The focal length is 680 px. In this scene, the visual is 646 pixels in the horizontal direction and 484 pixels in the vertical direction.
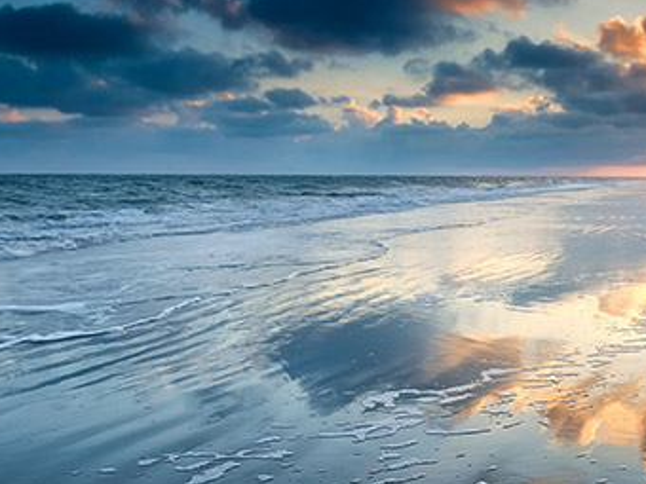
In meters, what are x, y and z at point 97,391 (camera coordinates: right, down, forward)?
(-2.26, 1.60, 7.48)

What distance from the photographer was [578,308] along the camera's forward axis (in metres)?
10.1

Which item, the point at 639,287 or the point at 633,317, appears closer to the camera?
the point at 633,317

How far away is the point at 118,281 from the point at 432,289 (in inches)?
271

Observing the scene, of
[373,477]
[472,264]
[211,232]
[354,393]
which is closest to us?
[373,477]

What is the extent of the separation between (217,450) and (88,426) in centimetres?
147

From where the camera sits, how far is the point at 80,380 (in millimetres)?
7936

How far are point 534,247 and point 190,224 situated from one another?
693 inches

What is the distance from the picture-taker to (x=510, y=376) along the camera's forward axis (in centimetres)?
693

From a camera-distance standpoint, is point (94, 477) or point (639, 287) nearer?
point (94, 477)

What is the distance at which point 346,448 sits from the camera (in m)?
5.45

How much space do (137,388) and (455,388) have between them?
11.0 ft

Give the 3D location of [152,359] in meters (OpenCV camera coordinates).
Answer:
(-1.99, 1.48, 8.70)

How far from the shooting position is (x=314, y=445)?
5.60 meters

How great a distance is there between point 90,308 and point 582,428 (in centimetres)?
931

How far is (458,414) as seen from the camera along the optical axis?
598 centimetres

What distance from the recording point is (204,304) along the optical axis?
12.3m

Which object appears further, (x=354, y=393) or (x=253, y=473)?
(x=354, y=393)

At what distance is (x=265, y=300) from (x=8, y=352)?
4.18 metres

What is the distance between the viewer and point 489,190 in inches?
2844

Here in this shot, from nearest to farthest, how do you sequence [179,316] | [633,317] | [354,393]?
[354,393] → [633,317] → [179,316]

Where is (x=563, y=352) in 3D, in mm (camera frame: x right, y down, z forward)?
(2857, 1304, 7662)

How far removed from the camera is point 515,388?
6.52m
